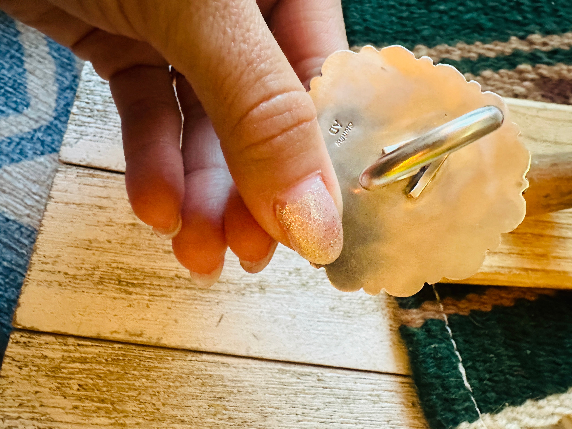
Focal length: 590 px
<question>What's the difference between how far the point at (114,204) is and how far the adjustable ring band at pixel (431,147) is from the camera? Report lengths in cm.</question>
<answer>Approximately 4.1 cm</answer>
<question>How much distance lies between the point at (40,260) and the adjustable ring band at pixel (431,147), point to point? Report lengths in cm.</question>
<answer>Approximately 8.4 cm</answer>
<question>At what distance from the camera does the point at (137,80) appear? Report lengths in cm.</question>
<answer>Approximately 13.1 cm</answer>
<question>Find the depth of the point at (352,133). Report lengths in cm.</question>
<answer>Approximately 10.1 cm</answer>
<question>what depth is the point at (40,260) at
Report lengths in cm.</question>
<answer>Approximately 12.4 cm</answer>
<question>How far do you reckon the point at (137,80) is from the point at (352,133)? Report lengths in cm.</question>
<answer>Approximately 5.6 cm</answer>
